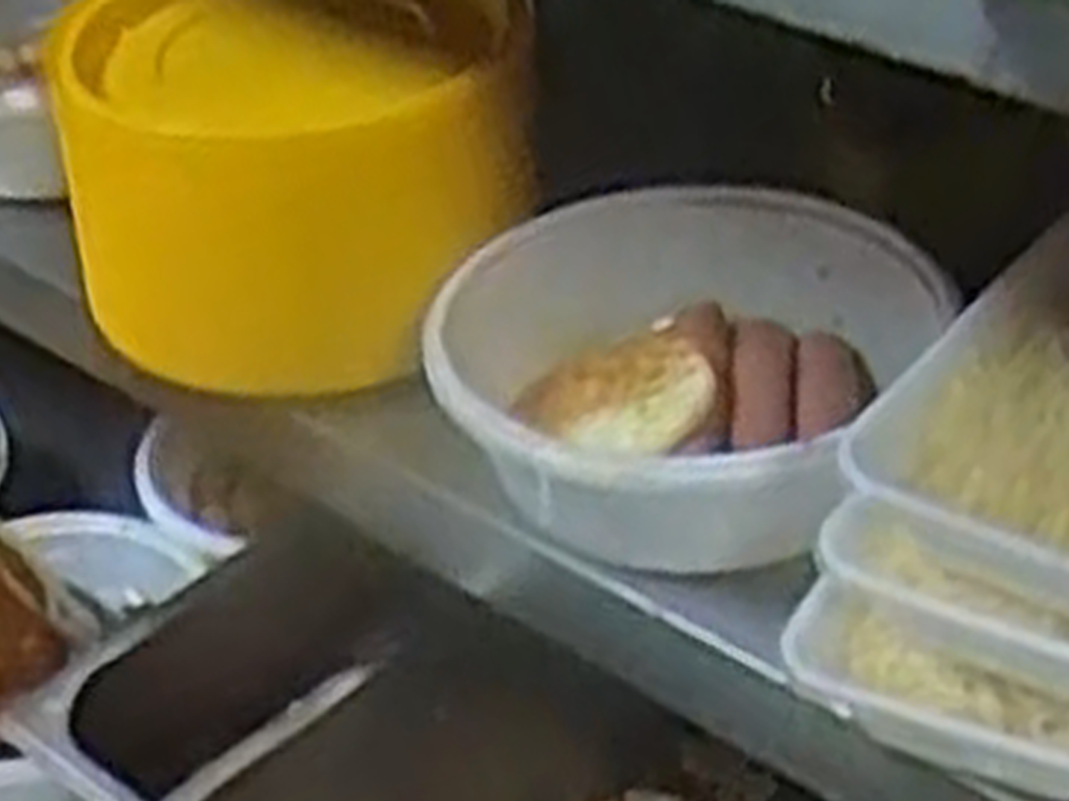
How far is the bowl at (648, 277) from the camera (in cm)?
68.1
